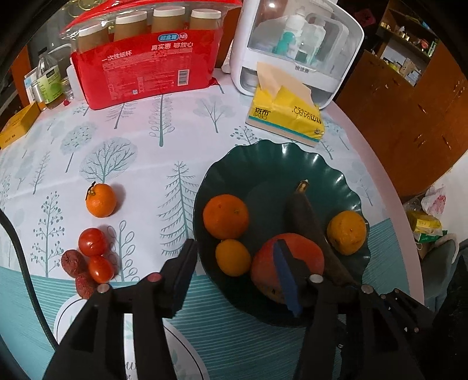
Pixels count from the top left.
Would you say the orange at pixel (225, 212) is wider than 5.6 cm? Answer yes or no.
=> No.
